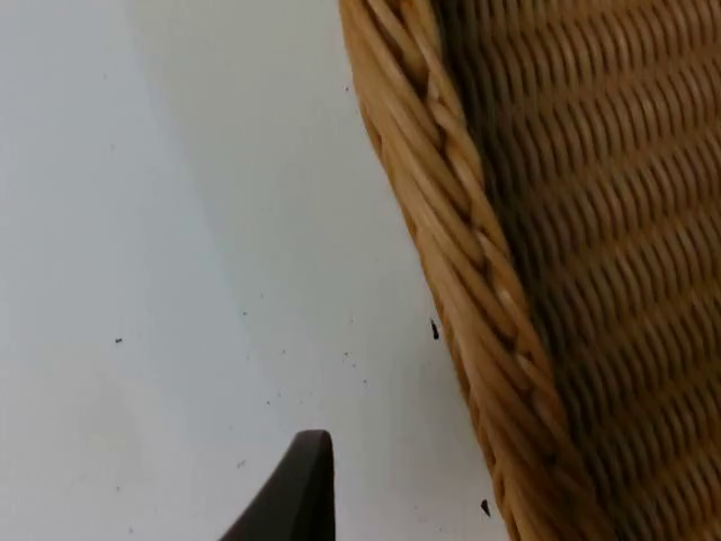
Question: Compare the depth of the spot at x=464, y=455 and the spot at x=143, y=282; which is closer to the camera?
Answer: spot at x=143, y=282

Question: How far from the camera would you say the spot at x=105, y=74 is in centimetres? No need to be exact. Just the number.
Answer: 17

Question: I'd like the distance from the camera to the spot at x=312, y=425. Report lengths in centimetres. No need to be exact. Just the number.
Answer: 18

Question: Is it the case that the spot at x=12, y=249 is closer to the camera than the spot at x=272, y=171?
Answer: yes

Question: At what distance from the camera does the spot at x=199, y=469 appear in centimetres? No need to be exact. Just the number.
Answer: 17

Question: What is the Euclidean distance between the spot at x=199, y=469 and the spot at x=312, y=425 in centimetres? No need to be exact. Just the number.
Answer: 3

